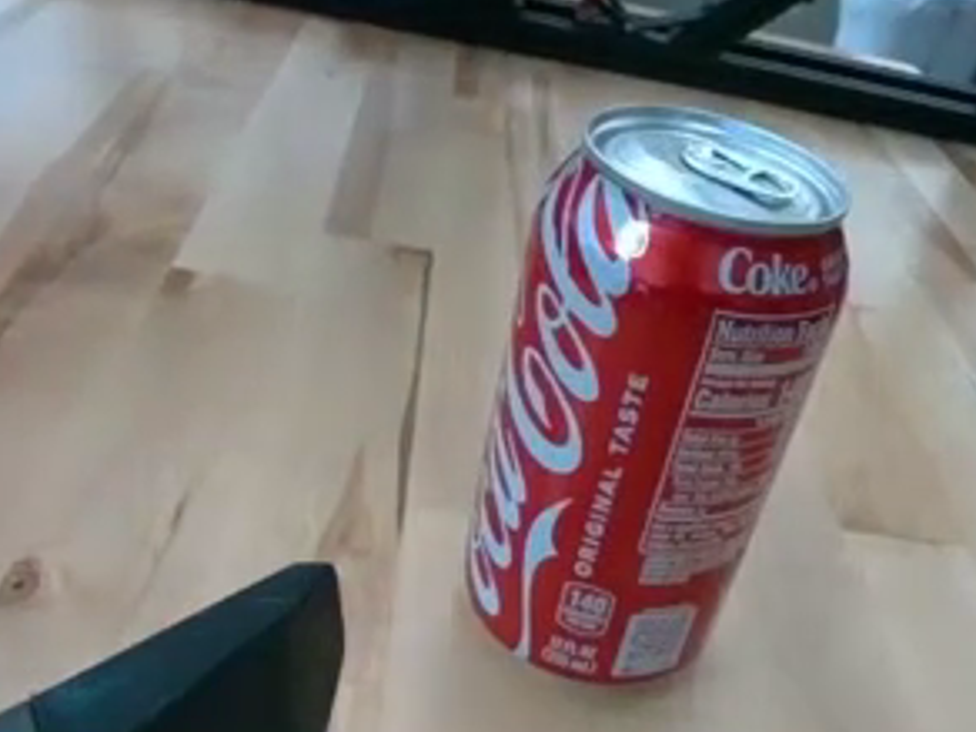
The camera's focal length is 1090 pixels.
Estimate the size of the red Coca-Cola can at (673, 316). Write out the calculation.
True span ≈ 13.1 cm
Edge pixels: (582, 680), (723, 119)
Apparent span = √((723 - 582)² + (680 - 119)²) = 578 px
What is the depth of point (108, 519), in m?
0.278
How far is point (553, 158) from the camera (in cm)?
53.2
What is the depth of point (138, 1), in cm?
58.1
